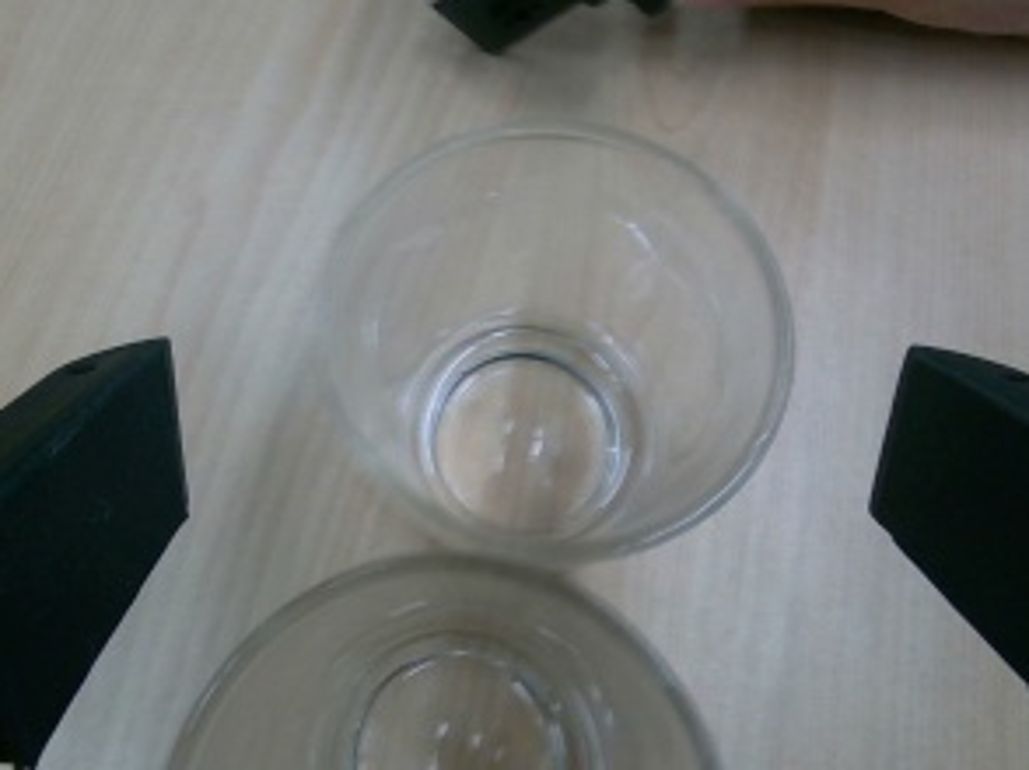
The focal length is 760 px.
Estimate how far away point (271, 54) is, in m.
0.241
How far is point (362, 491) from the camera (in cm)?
19.2
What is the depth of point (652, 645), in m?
0.177
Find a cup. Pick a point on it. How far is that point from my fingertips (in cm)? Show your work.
Where the fingertips would meet: at (527, 394), depth ≈ 11.2 cm
Cup: at (558, 327), depth ≈ 20.6 cm
Ahead = object depth - fingertip depth = 20.6 - 11.2 = 9.4 cm
Right of the fingertips ≈ 1.7 cm
Down from the fingertips ≈ -1.3 cm
Distance = √(ahead² + right² + down²) = √(9.4² + 1.7² + (-1.3)²) = 9.6 cm
